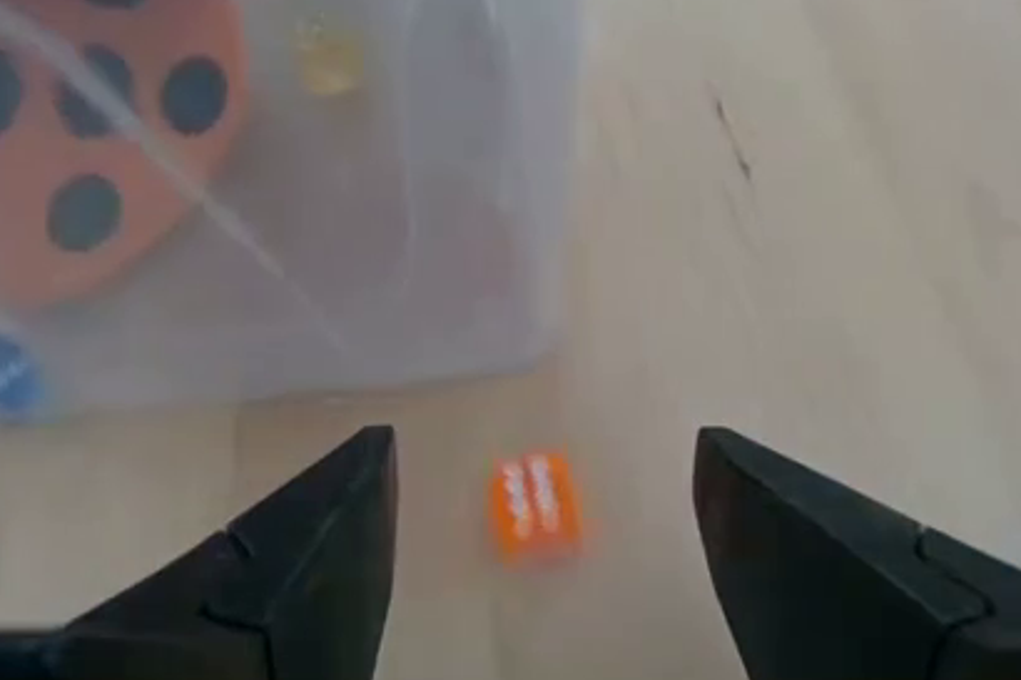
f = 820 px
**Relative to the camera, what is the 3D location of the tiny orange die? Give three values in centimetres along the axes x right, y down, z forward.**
(1.0, 3.2, 14.6)

